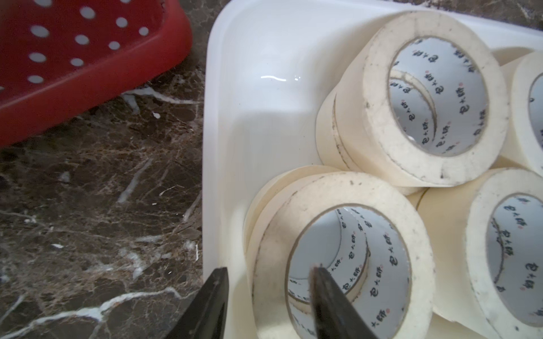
Say whether the arm needs to shift left or right to align with the tape roll at (483, 217).
right

Project the fingertip-to-tape roll at (483, 217) vector onto the approach axis: how long is it? Measure in millimetres. Digits only.
36

